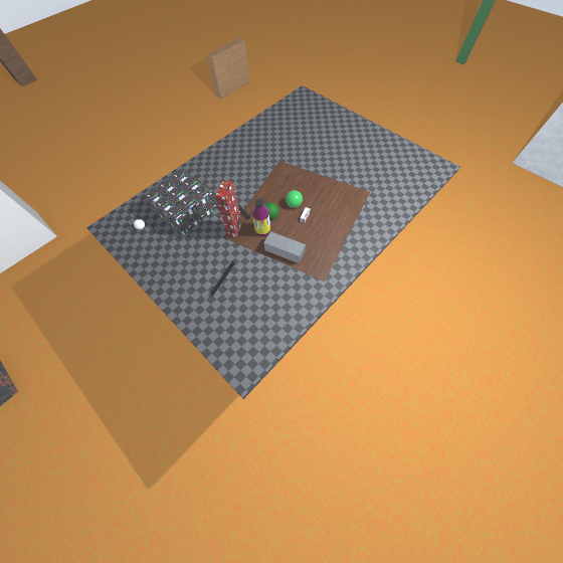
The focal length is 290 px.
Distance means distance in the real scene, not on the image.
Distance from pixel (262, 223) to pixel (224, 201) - 6.7 inches
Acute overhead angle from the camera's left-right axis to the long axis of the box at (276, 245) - 26 deg
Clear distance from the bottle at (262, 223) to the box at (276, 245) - 1.0 inches
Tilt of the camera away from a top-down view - 27 deg
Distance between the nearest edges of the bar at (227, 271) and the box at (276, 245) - 4.9 inches
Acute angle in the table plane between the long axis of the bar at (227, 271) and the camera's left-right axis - 62 deg
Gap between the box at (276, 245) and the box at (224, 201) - 5.0 inches
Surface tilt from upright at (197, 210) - 1 deg
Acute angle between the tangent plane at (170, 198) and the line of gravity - 90 deg
